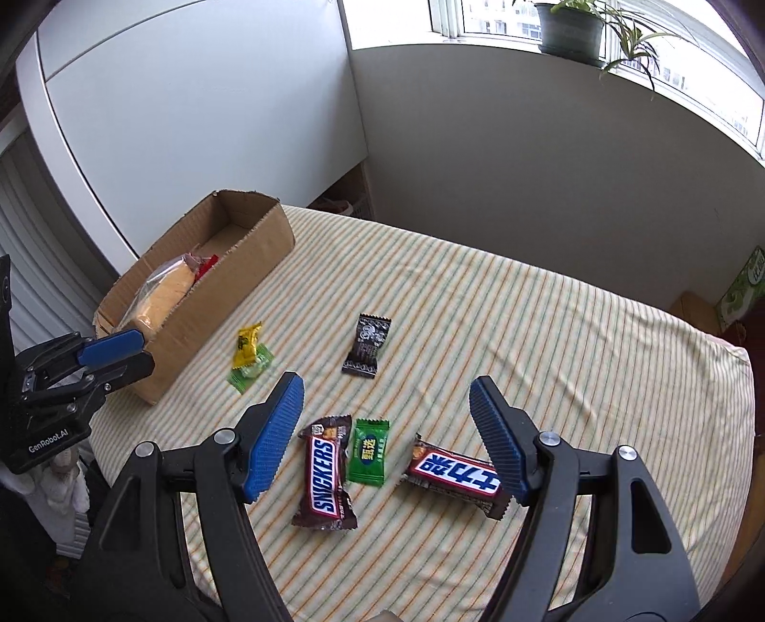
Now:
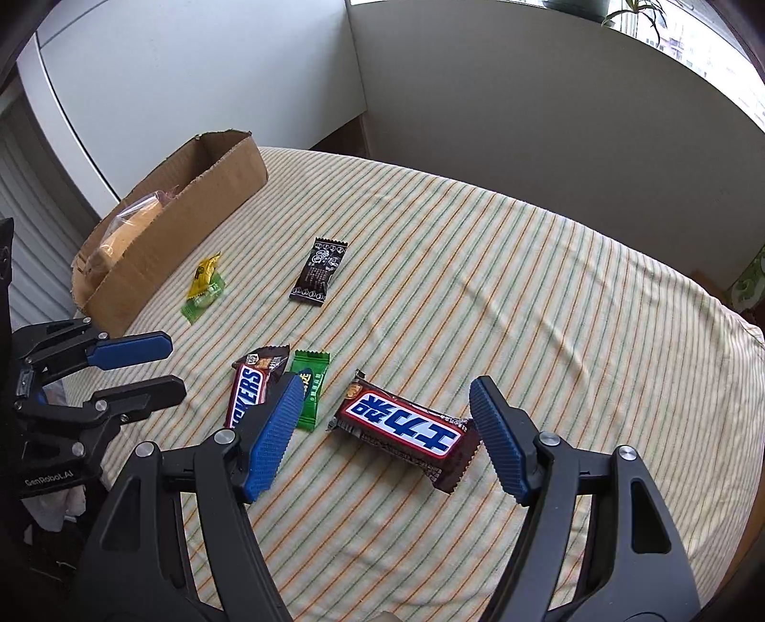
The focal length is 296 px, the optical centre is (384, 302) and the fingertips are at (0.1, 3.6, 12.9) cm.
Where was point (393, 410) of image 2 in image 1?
[453, 464]
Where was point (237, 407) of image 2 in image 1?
[316, 475]
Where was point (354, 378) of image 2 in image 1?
[414, 441]
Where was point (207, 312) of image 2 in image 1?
[257, 382]
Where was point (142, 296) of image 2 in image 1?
[179, 362]
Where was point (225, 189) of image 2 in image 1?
[257, 256]
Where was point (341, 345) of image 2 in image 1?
[396, 412]
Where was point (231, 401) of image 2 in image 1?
[307, 469]
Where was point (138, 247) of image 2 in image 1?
[176, 317]
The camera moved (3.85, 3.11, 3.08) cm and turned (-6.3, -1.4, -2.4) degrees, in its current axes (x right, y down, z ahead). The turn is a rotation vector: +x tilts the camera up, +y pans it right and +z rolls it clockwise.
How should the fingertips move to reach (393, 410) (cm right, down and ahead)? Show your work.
Match in image 1: (453, 464)
Lens distortion: too large to triangulate
Depth by eye ≈ 13.8 cm
Right of the camera ≈ 0.5 cm
Down from the camera ≈ 5.3 cm
From the fingertips = (right, down, depth) − fingertips = (0.5, 5.3, 13.8) − (0.1, 3.6, 12.9) = (0.4, 1.7, 0.9) cm
If I closed now, would that point be between the fingertips? no
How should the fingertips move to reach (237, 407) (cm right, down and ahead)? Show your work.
Match in image 1: (316, 475)
Lens distortion: too large to triangulate
Depth by eye ≈ 14.5 cm
Right of the camera ≈ -8.3 cm
Down from the camera ≈ 6.0 cm
From the fingertips = (right, down, depth) − fingertips = (-8.3, 6.0, 14.5) − (0.1, 3.6, 12.9) = (-8.4, 2.4, 1.6) cm
If I closed now, would that point be between the fingertips? no
